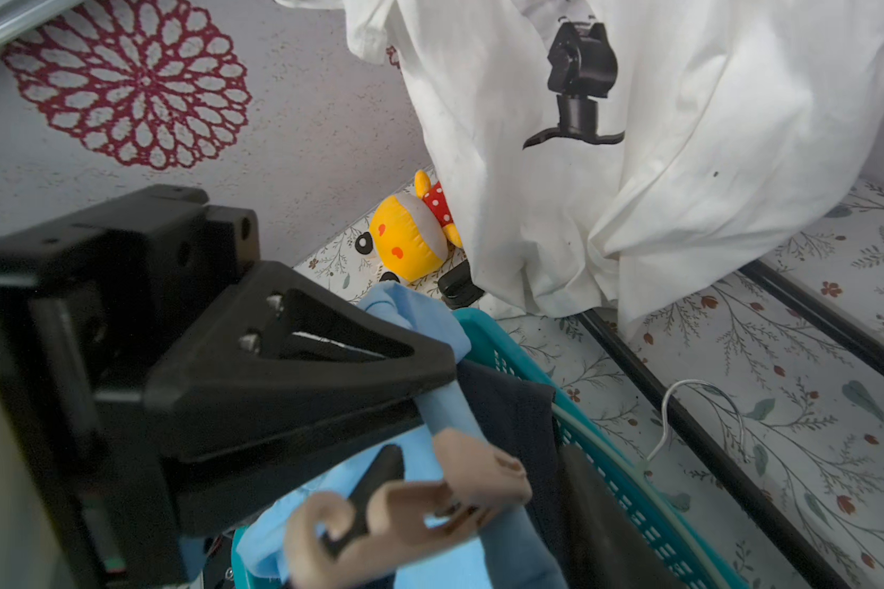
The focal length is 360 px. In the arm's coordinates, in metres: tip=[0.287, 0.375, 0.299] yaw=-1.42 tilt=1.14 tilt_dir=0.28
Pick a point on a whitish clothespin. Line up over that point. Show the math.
Whitish clothespin: pixel (483, 486)
Where the gripper would land: (483, 467)
Gap right in the picture ≈ 0.002 m
Gap up in the picture ≈ -0.005 m
Picture right, in the arm's axes = (cos(yaw), sin(yaw)) = (cos(-1.42), sin(-1.42)) = (0.150, -0.989)
Picture up, in the arm's axes = (-sin(yaw), cos(yaw)) = (0.989, 0.150)
Move = gap right × picture right + gap up × picture up = 0.002 × (0.150, -0.989) + (-0.005) × (0.989, 0.150) = (-0.005, -0.003) m
Goal = tip + move = (0.287, 0.375) + (-0.005, -0.003) = (0.282, 0.372) m
Length of the move = √((-0.005)² + (-0.003)²) = 0.006 m
Lined up before the move (within 0.02 m)? 0.006 < 0.02, so yes
